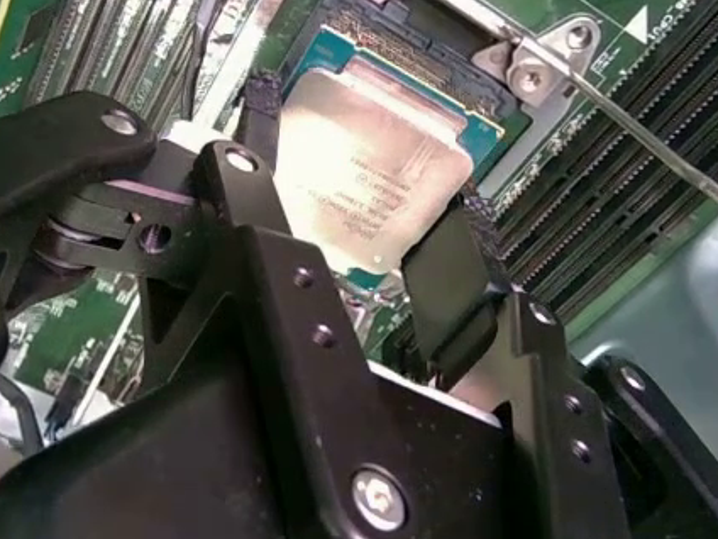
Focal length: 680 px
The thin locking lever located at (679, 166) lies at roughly 11.6 cm from the camera.
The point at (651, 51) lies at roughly 15.4 cm from the camera.
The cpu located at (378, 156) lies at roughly 14.2 cm from the camera.
